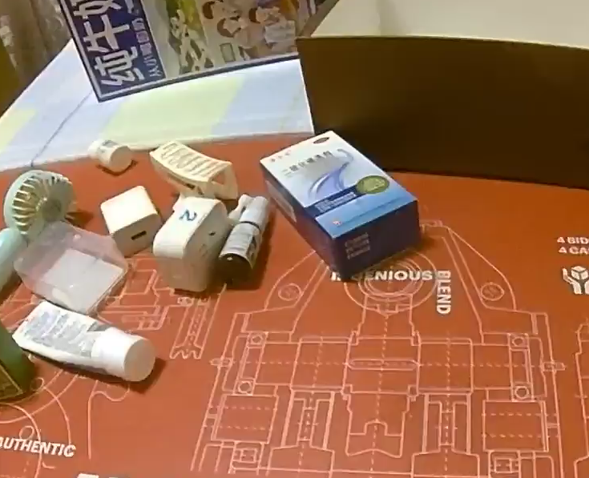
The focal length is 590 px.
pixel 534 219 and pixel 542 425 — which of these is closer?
pixel 542 425

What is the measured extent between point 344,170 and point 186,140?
21.9 cm

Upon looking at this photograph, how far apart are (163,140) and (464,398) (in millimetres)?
406

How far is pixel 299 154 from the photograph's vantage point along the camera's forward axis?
45.4cm

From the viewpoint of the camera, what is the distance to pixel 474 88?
0.404 meters

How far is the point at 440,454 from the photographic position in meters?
0.290

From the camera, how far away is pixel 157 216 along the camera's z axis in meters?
0.463

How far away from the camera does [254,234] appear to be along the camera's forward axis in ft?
1.389

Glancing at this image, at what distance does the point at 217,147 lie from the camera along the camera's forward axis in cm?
56.3

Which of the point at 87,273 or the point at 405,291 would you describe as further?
the point at 87,273

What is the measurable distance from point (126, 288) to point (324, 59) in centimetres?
22.3

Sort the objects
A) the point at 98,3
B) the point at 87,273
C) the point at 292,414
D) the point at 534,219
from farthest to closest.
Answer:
the point at 98,3
the point at 87,273
the point at 534,219
the point at 292,414

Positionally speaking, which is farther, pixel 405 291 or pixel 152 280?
pixel 152 280

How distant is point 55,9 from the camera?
1792 mm

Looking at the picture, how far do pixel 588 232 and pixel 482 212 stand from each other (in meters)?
0.079

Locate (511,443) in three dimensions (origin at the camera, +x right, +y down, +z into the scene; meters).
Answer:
(0.113, 0.104, 0.285)

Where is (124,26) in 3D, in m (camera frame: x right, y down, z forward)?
(-0.191, -0.246, 0.636)

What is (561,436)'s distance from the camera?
282 millimetres

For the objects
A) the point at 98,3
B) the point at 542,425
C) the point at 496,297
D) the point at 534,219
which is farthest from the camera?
the point at 98,3

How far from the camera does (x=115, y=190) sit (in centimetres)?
54.9

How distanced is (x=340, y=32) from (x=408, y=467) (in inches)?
14.81

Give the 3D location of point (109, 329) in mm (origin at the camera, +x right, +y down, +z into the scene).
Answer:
(-120, 55, 372)

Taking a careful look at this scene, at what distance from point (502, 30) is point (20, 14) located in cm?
175.8
